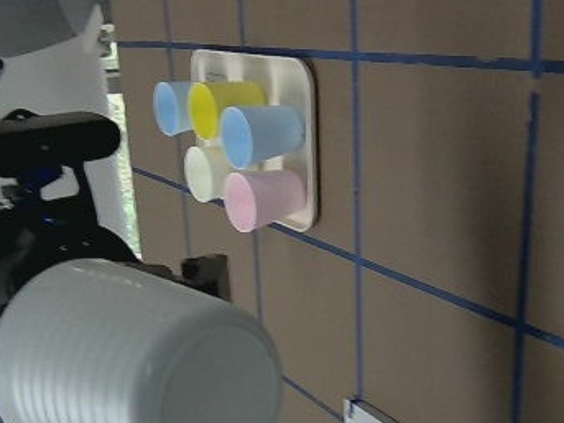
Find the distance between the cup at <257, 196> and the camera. Its depth is about 36.9 in.
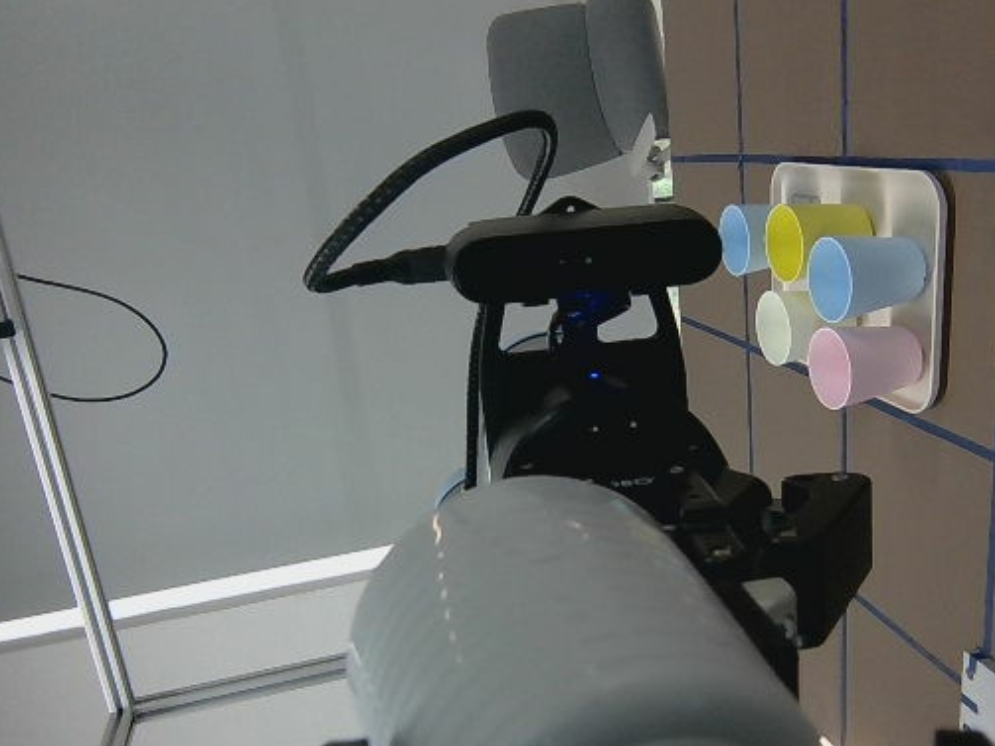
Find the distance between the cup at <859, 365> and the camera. Its depth is about 32.5 in.
